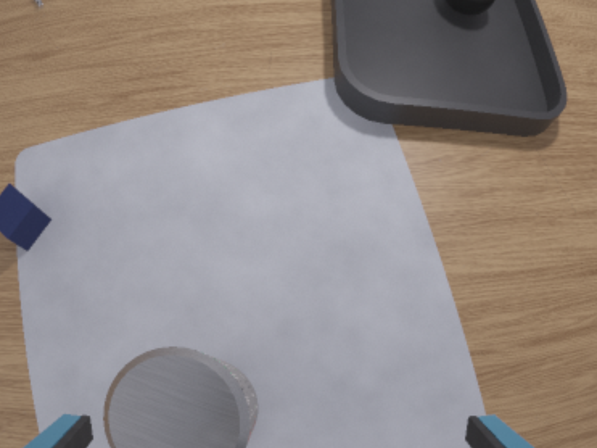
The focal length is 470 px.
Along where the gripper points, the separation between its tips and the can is 8 cm.
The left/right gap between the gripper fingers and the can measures 4 cm left.
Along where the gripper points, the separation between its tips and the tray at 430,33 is 31 cm.
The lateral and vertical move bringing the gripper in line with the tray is 14 cm right and 22 cm up.
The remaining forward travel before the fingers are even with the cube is 21 cm.
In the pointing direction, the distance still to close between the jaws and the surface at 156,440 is 8 cm.
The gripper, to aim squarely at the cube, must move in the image up.
